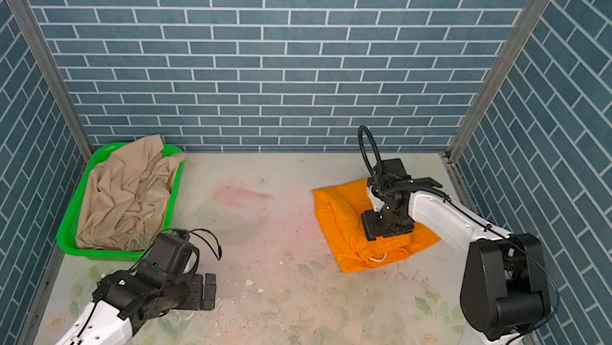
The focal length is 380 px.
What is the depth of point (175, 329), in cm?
88.4
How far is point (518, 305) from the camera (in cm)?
50.8
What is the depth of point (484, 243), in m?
0.522
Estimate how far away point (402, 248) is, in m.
0.980
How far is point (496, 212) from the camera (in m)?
1.065
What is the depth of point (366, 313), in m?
0.907
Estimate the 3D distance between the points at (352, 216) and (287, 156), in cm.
32.9
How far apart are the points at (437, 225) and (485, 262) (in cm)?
12.9
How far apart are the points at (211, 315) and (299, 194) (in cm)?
44.1
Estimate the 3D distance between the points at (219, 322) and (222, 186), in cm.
41.5
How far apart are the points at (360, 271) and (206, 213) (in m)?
0.450
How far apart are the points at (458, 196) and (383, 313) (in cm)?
49.2
